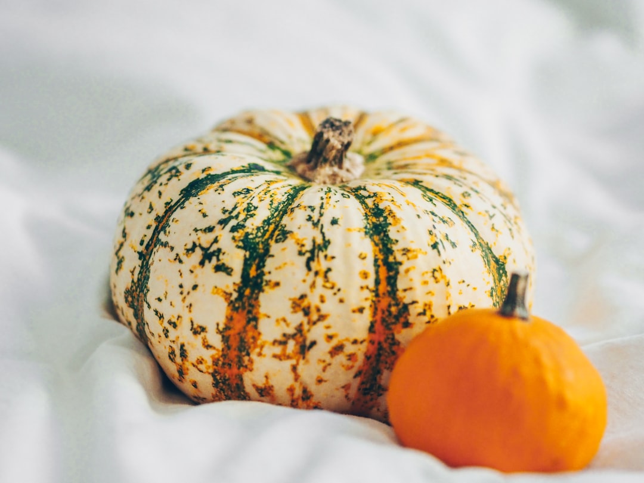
How far should the jaws open to grab the small orange pumpkin near column 499, row 392?
a. 10.2 centimetres
b. 15.3 centimetres
c. 6.8 centimetres
d. 4.6 centimetres
=> c
What does the pumpkin stem near column 330, row 154 measure across?
a. 0.7 centimetres
b. 2.3 centimetres
c. 1.3 centimetres
=> b
Camera-wise, the orange pumpkin stem near column 516, row 297 or the pumpkin stem near column 330, row 154, which is closer?
a. the pumpkin stem
b. the orange pumpkin stem
=> b
width of the pumpkin near column 310, row 254?
a. 32.1 centimetres
b. 68.0 centimetres
c. 15.1 centimetres
=> c
Longest side of the orange pumpkin stem near column 516, row 297 — how long, in cm?
=> 1.5 centimetres
how far away is the pumpkin near column 310, row 254 from the camera in this shot
a. 67.6 centimetres
b. 35.4 centimetres
=> b
So how far is the pumpkin stem near column 330, row 154 from the small orange pumpkin near column 499, row 392?
a. 13.4 centimetres
b. 24.9 centimetres
=> a
